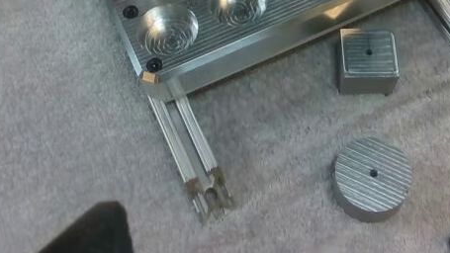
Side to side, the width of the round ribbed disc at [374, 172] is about 4.8 centimeters.
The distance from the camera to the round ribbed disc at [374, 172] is 38.6 centimeters.
